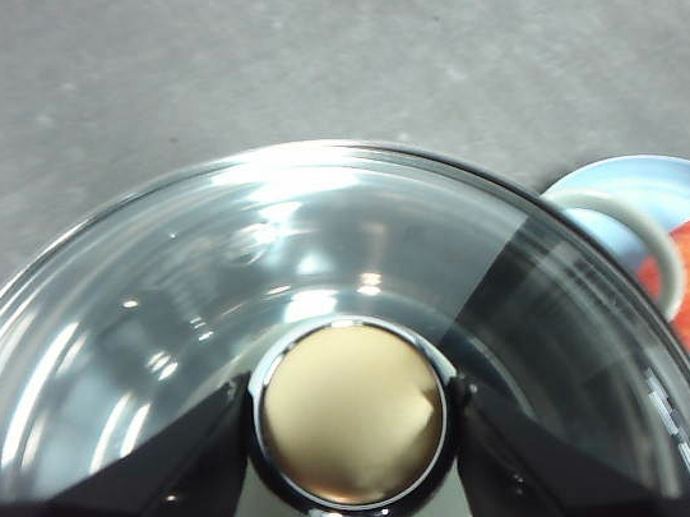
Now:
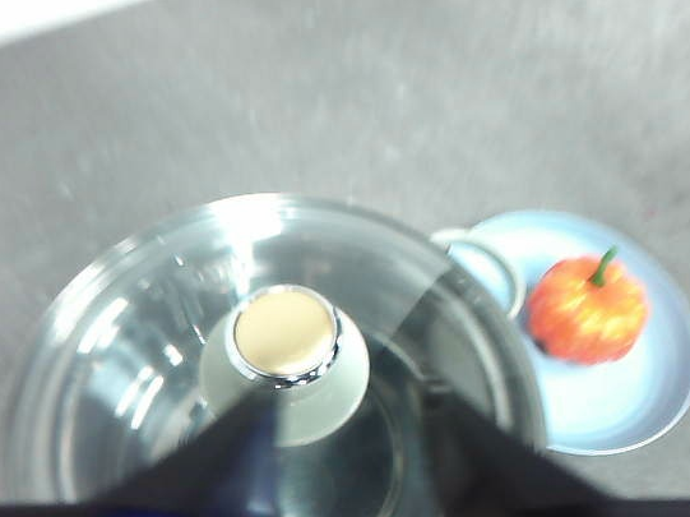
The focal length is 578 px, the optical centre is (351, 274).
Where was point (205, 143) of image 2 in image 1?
[220, 60]
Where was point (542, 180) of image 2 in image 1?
[648, 110]
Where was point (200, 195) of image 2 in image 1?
[213, 128]
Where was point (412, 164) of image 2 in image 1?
[481, 87]
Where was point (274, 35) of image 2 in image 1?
out of view
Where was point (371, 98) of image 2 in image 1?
[428, 2]
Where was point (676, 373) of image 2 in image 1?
out of view
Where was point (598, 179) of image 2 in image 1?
out of view
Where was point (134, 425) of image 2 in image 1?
hidden
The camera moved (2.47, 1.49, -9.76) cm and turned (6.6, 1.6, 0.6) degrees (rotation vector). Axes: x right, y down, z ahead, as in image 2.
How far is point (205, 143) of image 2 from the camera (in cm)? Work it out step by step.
Same point in image 1: (220, 60)
Lens distortion: small
Without the rotation = (220, 60) rotated by (-6.6, -1.6, -0.6) degrees = (206, 133)
Disparity in y = 133 - 143 = -10 px
Pixels from centre = 133 - 274 = -141 px
Depth = (focal length * move down - pixels from centre * move ahead) / disparity = (578 * 1.49 - (-141) * (-9.76)) / (-10) = (861.22 - 1376.16) / (-10) = -514.94 / (-10) = 51.5 cm
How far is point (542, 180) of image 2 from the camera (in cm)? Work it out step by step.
Same point in image 1: (648, 110)
Lens distortion: small
Without the rotation = (648, 110) rotated by (-6.6, -1.6, -0.6) degrees = (619, 179)
Disparity in x = 619 - 542 = 77 px
Pixels from centre = 619 - 351 = 268 px
Depth = (focal length * move right - pixels from centre * move ahead) / disparity = (578 * 2.47 - 268 * (-9.76)) / 77 = (1427.66 - (-2615.68)) / 77 = 4043.34 / 77 = 52.5 cm
